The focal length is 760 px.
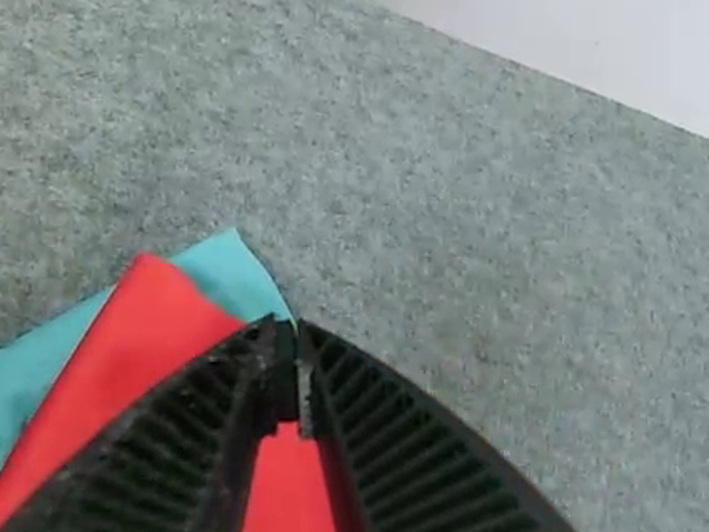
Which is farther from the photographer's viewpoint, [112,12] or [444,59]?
[444,59]

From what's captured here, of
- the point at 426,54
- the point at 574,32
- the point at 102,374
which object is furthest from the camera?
the point at 574,32

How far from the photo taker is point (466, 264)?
407 mm

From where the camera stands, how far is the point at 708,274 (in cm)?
48.3

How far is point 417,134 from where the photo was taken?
0.42m

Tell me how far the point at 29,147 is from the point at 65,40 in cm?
5.8

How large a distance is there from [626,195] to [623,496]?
0.597ft

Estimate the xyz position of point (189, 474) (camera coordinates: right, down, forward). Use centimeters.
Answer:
(-2.1, 2.6, 9.6)

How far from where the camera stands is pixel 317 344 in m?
0.13

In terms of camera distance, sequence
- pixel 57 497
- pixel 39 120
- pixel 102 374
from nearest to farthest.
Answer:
pixel 57 497, pixel 102 374, pixel 39 120

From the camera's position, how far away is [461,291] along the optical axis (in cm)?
40.0

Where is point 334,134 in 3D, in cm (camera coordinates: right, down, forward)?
(-1.1, -7.0, 39.7)

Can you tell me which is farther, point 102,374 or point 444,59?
point 444,59

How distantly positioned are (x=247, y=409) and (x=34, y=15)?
0.30m

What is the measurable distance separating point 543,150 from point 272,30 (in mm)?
177

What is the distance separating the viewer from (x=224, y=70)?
38.0 cm

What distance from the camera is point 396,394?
113mm

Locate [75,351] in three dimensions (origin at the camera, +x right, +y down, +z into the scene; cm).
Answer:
(-10.0, 3.1, 27.3)

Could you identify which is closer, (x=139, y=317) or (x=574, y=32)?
(x=139, y=317)

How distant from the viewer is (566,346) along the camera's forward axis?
1.373 feet

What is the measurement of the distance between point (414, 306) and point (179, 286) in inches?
5.28

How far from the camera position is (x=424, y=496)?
0.306 ft

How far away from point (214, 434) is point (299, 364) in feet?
0.08
